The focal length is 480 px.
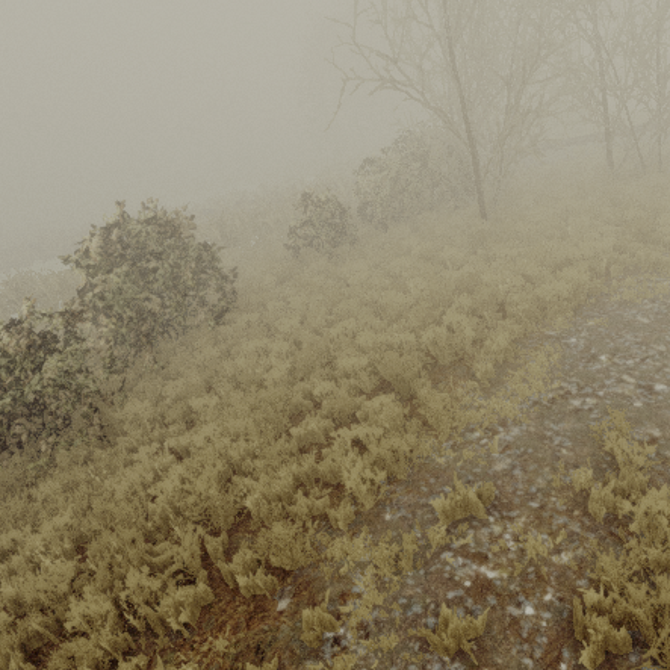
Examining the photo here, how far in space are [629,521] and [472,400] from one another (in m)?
2.81

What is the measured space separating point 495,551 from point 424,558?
2.35ft

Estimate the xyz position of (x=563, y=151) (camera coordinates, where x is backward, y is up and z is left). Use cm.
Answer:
(-2191, 869, -1084)

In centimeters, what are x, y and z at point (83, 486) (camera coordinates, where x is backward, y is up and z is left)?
(-720, -213, 353)

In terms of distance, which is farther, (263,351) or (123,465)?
(263,351)

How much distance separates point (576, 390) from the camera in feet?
22.0

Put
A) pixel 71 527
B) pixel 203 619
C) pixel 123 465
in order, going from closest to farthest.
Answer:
pixel 203 619 → pixel 71 527 → pixel 123 465

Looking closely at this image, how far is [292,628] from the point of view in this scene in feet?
15.5

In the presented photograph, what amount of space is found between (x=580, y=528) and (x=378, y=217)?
46.7 ft

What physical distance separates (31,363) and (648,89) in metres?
17.4

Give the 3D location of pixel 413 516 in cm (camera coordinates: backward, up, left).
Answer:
(-552, -205, -91)

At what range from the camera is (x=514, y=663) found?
3.87 m

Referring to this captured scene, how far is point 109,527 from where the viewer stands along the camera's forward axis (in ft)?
20.5

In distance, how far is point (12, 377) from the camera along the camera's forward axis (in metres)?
8.00

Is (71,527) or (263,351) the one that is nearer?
(71,527)

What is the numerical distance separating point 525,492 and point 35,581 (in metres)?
5.64

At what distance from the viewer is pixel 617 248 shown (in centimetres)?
1083

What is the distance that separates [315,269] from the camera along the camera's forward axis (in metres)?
14.8

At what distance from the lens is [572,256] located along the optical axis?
10117 millimetres

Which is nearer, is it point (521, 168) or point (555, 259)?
point (555, 259)

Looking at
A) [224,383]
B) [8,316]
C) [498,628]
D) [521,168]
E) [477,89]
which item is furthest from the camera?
[521,168]

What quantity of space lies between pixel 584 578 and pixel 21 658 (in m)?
5.46

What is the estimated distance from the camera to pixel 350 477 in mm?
5693
